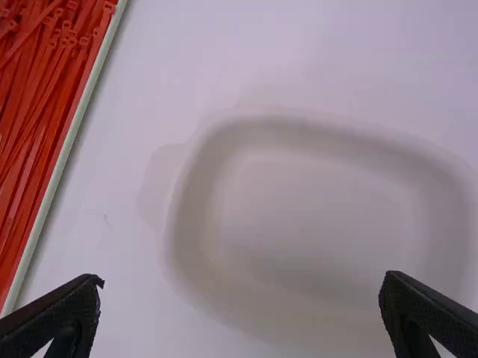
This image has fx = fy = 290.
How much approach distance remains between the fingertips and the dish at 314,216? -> 11.7 cm along the approach axis.
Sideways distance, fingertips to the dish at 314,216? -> Around 5.4 cm right.
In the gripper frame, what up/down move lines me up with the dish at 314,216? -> Move the gripper 4.7 cm down.
